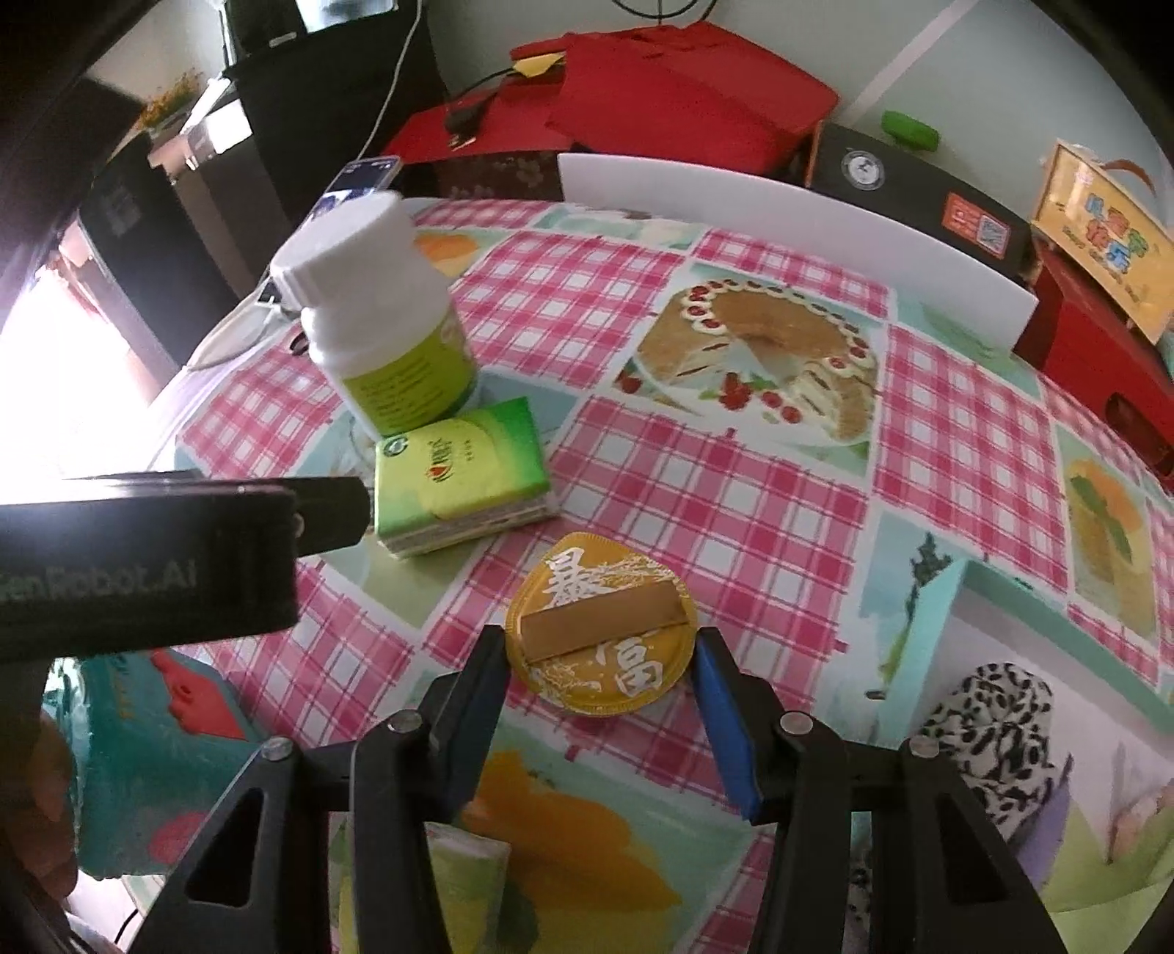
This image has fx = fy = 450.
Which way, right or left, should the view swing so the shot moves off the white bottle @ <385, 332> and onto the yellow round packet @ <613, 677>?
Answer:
right
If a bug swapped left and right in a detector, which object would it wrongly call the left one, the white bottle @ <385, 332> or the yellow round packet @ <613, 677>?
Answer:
the yellow round packet
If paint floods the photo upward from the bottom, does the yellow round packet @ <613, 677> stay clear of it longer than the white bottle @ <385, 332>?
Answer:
no
